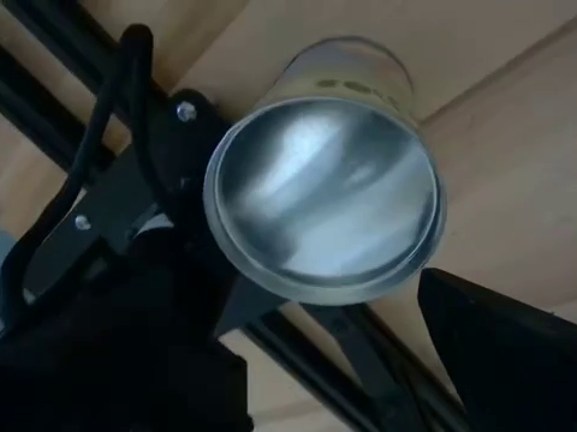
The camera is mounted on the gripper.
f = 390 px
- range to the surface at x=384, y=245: 11.8 cm
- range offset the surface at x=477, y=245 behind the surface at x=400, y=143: 12.1 cm
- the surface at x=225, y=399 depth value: 12.1 cm
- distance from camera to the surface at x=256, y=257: 12.6 cm
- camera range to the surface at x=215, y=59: 19.1 cm
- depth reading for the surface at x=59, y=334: 6.3 cm
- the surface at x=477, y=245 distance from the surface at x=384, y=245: 13.0 cm
